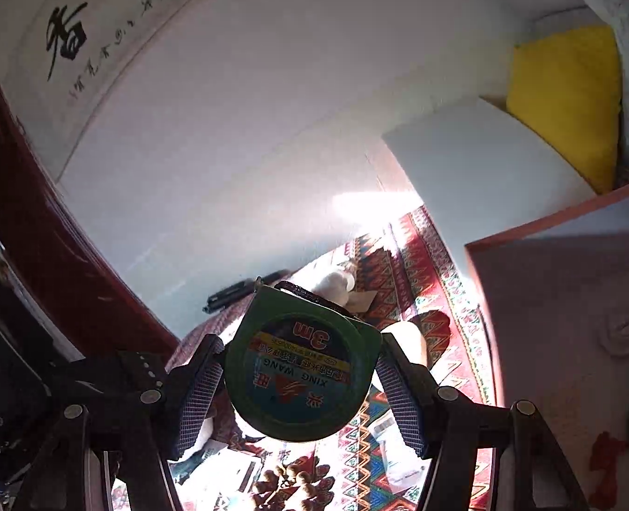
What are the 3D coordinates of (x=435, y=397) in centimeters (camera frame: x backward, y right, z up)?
(-7.2, 3.7, -4.2)

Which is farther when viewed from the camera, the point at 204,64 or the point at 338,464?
the point at 204,64

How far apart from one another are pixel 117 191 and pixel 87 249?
0.34m

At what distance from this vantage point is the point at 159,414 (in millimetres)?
62

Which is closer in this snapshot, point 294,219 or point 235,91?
point 235,91

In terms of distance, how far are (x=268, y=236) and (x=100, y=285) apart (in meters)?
1.20

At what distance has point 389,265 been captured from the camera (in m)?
0.56

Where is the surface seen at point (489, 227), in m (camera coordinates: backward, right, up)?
(-0.390, 0.278, 0.046)

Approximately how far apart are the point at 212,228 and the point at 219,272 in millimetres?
165

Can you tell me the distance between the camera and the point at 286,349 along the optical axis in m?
0.10

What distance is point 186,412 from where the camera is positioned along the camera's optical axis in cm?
6.7

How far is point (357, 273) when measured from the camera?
605 millimetres

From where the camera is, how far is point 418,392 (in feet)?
0.25

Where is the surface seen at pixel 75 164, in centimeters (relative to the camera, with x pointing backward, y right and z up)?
(-74.6, -88.3, 35.3)

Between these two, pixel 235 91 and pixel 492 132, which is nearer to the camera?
pixel 492 132

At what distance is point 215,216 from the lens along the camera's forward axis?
0.84 metres

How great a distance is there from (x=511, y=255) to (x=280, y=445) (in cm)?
38.5

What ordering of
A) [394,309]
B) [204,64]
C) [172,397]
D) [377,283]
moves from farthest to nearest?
[204,64]
[377,283]
[394,309]
[172,397]

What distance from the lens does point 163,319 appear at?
106.6 centimetres

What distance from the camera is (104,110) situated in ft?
2.17

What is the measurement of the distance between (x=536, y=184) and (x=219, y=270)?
0.92 metres

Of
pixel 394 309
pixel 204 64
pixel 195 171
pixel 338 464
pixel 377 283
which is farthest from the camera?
pixel 195 171

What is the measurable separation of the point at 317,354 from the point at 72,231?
127.0 centimetres
